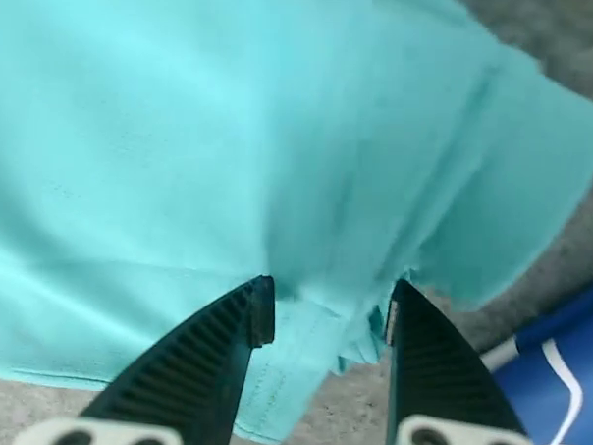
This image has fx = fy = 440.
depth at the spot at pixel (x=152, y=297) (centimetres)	14.3
